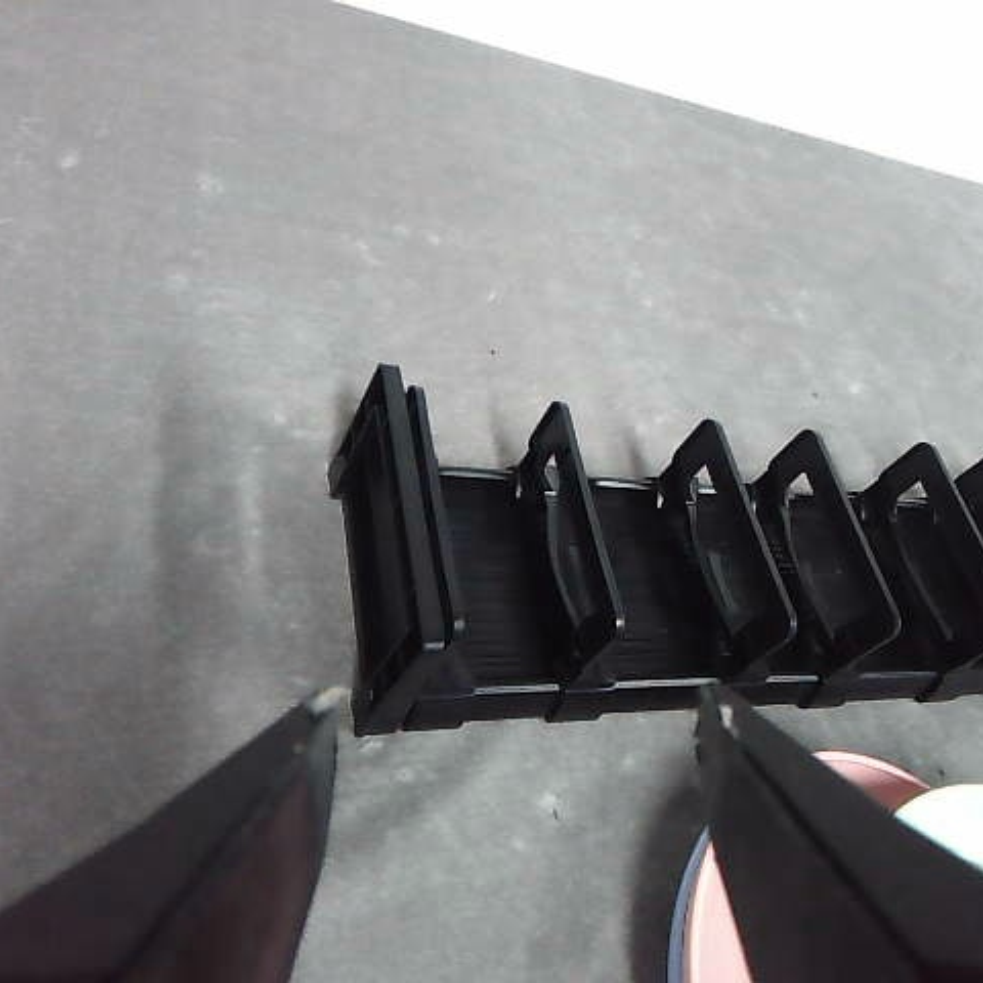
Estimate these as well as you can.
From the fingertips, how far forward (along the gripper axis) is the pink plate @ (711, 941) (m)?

roughly 0.172m

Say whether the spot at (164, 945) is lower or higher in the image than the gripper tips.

lower

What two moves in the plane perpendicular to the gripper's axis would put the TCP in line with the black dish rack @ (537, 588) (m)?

right by 0.007m, down by 0.118m

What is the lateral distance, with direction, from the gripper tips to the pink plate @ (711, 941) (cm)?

right by 7.3cm

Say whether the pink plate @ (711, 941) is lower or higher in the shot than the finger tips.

lower

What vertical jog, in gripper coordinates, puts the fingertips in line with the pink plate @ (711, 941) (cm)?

down by 21.8cm

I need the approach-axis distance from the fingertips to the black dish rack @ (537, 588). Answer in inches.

roughly 10.8in

